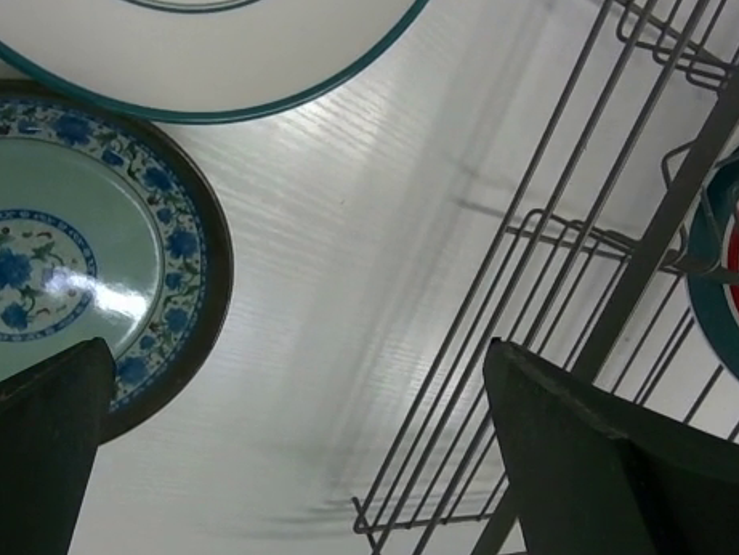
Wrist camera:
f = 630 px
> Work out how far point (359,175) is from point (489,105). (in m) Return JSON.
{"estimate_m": 0.071}
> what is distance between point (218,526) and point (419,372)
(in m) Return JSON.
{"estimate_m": 0.137}
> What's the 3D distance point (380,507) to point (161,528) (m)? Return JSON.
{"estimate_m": 0.139}
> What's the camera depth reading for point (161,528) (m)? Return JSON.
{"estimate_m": 0.314}
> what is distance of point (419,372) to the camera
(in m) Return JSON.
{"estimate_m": 0.353}
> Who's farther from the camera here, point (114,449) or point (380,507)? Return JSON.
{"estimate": "point (380,507)"}
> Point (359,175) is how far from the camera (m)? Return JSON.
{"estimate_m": 0.275}
